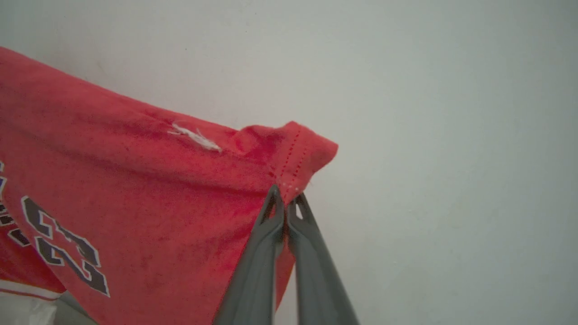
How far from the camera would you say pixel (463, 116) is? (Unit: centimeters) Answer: Roughly 26.1 centimeters.
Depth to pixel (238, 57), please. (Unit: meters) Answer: Approximately 0.303 meters.
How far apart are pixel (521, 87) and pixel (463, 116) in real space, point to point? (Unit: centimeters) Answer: Somewhere around 7.1 centimeters.
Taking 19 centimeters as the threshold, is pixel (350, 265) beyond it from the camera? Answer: Yep
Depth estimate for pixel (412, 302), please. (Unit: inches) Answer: The depth is 10.0 inches.
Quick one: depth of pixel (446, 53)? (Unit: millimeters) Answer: About 258 millimeters from the camera.
